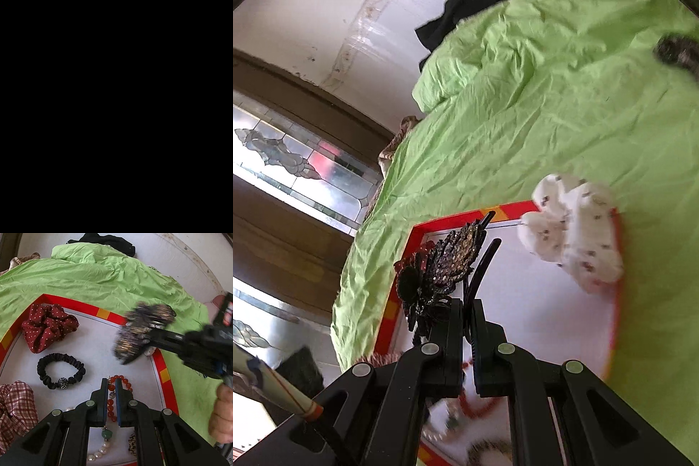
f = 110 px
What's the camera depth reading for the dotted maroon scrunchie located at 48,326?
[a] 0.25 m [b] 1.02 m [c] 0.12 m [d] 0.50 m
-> [c] 0.12 m
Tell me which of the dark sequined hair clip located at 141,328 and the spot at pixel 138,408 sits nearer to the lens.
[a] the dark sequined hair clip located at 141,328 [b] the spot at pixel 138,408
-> [b] the spot at pixel 138,408
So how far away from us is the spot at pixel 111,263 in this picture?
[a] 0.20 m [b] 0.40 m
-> [b] 0.40 m
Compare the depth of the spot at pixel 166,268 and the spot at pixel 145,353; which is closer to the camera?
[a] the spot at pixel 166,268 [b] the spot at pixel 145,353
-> [b] the spot at pixel 145,353
